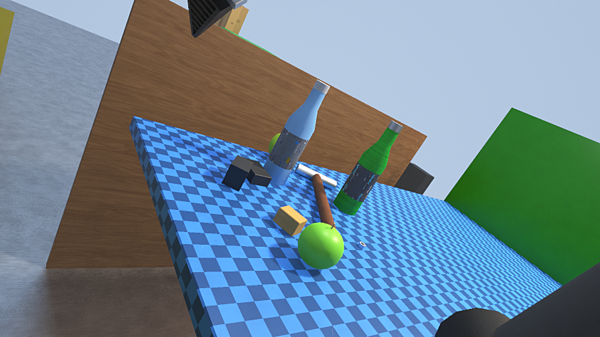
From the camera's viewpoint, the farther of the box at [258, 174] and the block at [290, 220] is the box.
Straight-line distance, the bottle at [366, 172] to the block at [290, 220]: 262 millimeters.
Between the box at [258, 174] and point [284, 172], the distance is 75 millimeters.
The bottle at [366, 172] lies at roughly 730 millimeters from the camera.
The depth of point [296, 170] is 830 millimeters.
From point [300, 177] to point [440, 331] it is 535 millimeters.
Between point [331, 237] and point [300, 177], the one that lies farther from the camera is point [300, 177].
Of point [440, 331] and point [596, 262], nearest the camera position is point [440, 331].
